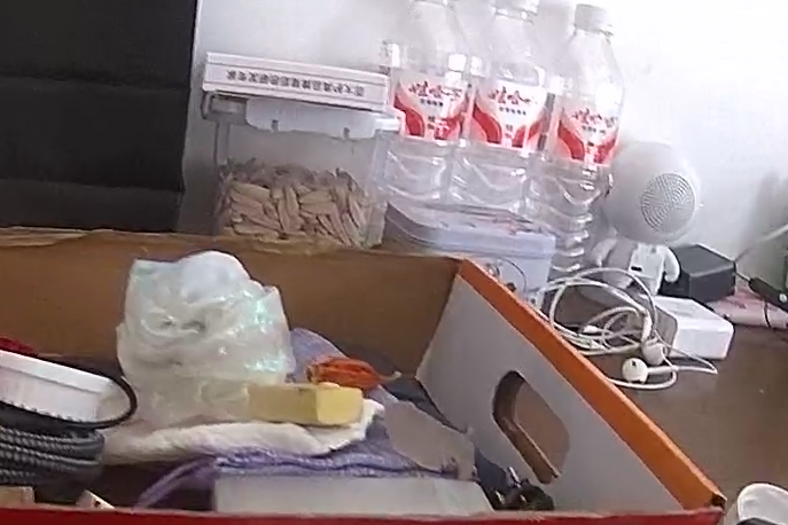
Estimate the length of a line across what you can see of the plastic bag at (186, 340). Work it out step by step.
Real size: about 6.1 cm
Opposite edges: (118, 349), (288, 327)
Size in pixels = sqrt((288 - 118)^2 + (349 - 327)^2) = 171 px
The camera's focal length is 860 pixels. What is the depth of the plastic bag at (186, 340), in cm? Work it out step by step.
Depth = focal length * real size / size in pixels = 860 * 6.1 / 171 = 30.7 cm
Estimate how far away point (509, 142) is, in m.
0.588
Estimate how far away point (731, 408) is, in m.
0.486
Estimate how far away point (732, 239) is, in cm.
71.2
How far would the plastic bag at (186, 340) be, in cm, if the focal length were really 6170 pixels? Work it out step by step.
Depth = focal length * real size / size in pixels = 6170 * 6.1 / 171 = 220.1 cm
